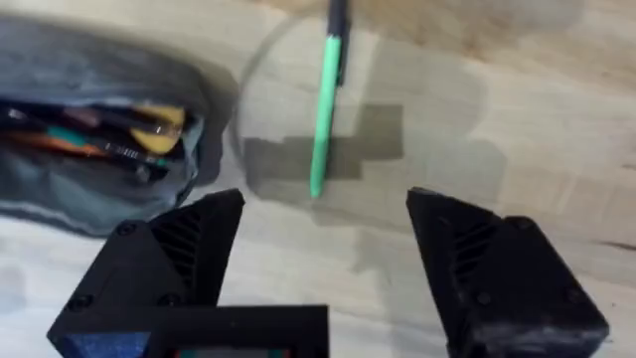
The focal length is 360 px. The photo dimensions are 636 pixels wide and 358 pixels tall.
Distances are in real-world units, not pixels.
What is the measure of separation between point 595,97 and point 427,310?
0.675ft

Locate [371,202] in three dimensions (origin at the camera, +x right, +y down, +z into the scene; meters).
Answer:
(0.038, 0.022, 0.283)

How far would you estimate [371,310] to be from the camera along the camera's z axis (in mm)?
318

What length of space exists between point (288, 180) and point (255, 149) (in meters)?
0.034

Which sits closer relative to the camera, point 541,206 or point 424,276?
point 541,206

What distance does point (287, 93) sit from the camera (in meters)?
0.259

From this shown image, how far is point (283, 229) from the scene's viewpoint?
0.973ft

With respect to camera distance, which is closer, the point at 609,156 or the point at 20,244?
the point at 609,156

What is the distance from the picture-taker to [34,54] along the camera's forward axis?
187mm

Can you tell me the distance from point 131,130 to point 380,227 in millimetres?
194

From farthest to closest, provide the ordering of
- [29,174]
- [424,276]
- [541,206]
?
1. [424,276]
2. [541,206]
3. [29,174]

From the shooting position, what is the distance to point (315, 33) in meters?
0.245

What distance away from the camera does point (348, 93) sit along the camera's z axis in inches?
10.10

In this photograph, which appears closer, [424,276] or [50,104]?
[50,104]

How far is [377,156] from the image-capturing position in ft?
0.888

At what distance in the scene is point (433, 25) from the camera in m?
0.238

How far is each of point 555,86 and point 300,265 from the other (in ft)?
0.756

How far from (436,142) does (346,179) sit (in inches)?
2.82

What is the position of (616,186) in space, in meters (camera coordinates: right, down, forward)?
(0.215, 0.009, 0.265)

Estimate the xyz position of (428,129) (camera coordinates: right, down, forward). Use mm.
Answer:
(76, -32, 261)

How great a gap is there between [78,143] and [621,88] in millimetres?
361

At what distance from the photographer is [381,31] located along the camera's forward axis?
0.791ft

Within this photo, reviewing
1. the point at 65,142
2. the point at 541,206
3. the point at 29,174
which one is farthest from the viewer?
the point at 541,206
